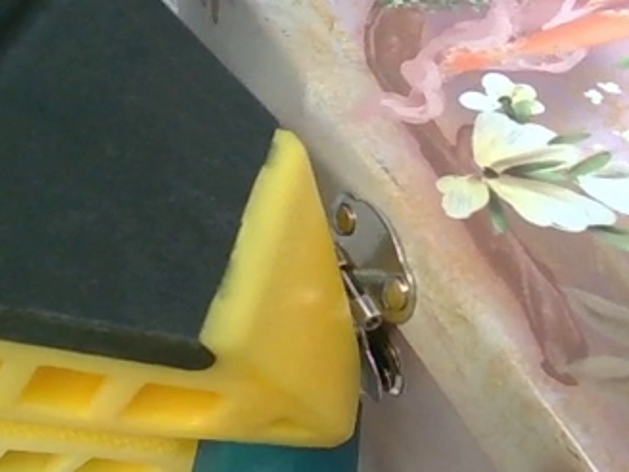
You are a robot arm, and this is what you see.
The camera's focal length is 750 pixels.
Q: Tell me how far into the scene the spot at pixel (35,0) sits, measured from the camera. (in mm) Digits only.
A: 86
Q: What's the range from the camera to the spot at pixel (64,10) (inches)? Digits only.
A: 3.3
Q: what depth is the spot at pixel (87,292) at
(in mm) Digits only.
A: 67
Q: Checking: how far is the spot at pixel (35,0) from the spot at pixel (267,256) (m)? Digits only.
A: 0.040
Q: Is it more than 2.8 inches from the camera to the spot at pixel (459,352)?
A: yes
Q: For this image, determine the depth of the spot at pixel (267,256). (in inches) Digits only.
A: 3.2
